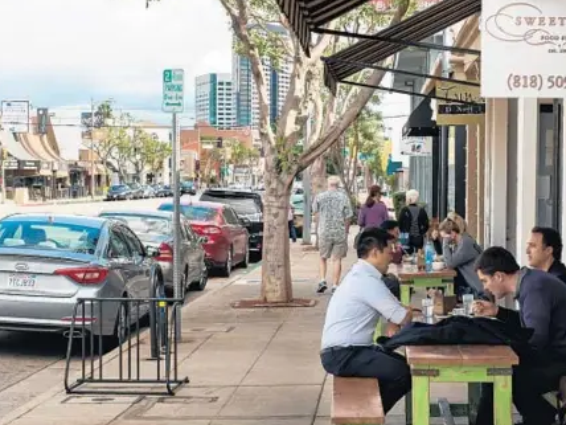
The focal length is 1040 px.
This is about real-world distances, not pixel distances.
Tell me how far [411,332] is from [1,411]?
4.22m

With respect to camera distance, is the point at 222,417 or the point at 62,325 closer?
the point at 222,417

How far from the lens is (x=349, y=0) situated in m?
8.20

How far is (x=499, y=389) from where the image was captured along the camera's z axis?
5.82 metres

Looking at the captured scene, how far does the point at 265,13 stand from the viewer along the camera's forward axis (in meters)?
24.1

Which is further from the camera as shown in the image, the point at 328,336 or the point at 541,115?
the point at 541,115

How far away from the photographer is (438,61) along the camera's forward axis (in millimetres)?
21462

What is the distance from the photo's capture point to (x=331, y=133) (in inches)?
566

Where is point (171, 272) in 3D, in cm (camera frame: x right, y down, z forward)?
(-173, 92, 1622)

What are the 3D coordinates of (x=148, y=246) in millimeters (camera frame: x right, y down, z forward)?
(-2054, 527, 16063)

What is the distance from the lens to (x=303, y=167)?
14.6 metres

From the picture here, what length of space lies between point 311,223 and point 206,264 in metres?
13.7

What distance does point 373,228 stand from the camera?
717 centimetres

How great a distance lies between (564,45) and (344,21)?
14455 millimetres

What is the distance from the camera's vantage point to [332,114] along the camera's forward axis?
80.4ft

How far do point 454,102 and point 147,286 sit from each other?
5098mm

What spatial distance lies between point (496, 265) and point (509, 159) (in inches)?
289

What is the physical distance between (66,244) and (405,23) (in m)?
4.57

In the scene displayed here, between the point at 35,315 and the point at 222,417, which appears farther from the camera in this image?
the point at 35,315

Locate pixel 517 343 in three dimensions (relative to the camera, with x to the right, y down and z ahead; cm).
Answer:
(140, 78, 614)

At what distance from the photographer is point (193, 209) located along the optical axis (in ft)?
70.1

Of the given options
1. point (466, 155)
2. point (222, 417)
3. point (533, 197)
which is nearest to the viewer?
point (222, 417)

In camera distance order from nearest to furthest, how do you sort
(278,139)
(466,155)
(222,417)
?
1. (222,417)
2. (278,139)
3. (466,155)
